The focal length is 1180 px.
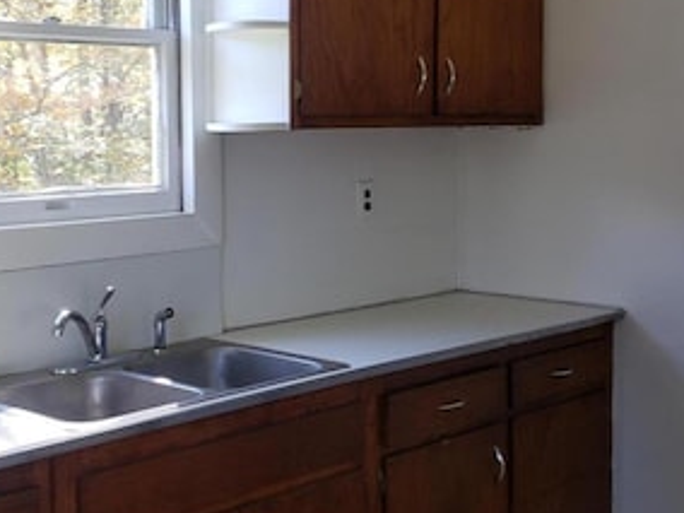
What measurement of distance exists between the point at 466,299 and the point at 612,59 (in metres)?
0.87

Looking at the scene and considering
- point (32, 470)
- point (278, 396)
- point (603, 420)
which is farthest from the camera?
point (603, 420)

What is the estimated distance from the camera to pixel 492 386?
3.13 meters

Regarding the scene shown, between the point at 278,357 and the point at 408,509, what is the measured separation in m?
0.49

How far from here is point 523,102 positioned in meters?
3.60

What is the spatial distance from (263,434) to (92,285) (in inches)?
24.8

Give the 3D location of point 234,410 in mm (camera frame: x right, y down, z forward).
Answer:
(-221, 317, 2432)

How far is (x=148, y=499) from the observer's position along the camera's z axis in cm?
228

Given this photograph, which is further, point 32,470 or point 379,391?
point 379,391

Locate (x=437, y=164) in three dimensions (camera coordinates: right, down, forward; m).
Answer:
(0.31, -0.30, 3.85)

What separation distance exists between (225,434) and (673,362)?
161 centimetres

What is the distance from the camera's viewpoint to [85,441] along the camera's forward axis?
2.14m

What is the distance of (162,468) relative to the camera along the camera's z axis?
90.7 inches

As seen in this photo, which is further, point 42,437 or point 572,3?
point 572,3

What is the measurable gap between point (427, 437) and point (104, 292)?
87 cm

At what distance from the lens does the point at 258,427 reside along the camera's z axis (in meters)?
2.50

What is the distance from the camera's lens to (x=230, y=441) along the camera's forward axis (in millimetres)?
2442

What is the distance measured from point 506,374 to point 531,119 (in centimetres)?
88

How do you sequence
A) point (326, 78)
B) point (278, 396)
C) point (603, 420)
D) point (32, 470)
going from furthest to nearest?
point (603, 420) → point (326, 78) → point (278, 396) → point (32, 470)

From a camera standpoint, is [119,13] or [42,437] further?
[119,13]

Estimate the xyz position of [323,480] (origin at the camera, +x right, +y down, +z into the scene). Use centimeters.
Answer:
(-4, 50, 268)

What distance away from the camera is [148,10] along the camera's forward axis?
119 inches

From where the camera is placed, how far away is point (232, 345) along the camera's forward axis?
3.01m
